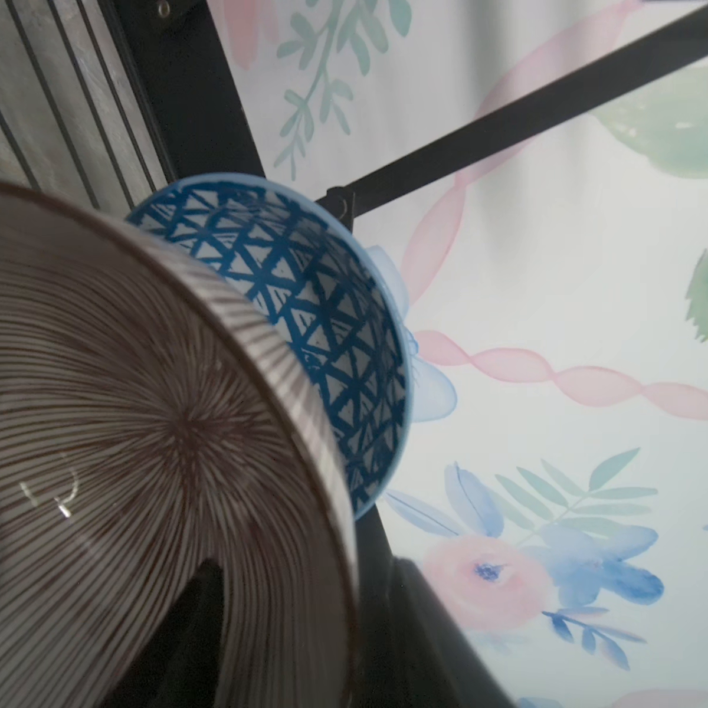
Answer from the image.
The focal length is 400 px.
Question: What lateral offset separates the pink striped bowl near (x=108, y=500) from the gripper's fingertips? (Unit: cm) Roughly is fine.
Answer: Maybe 5 cm left.

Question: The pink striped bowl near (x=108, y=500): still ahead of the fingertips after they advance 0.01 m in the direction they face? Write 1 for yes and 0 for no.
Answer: 1

